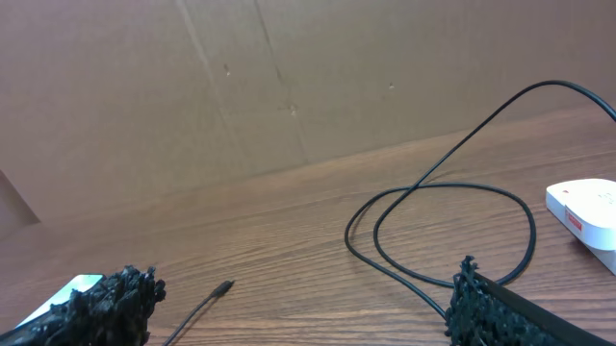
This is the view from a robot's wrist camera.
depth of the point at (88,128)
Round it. About 73cm.
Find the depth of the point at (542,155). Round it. It's 43cm away.
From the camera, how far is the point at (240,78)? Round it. Looks like 61cm.
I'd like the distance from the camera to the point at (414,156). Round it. 55cm from the camera.
